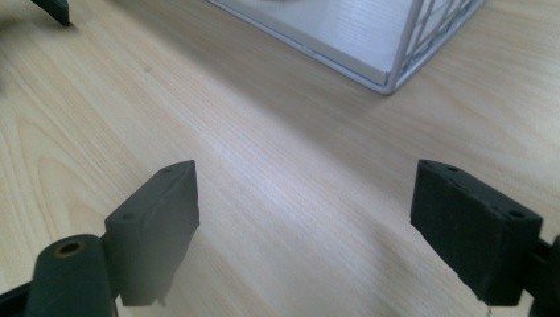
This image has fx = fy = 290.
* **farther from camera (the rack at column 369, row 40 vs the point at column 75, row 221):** the rack at column 369, row 40
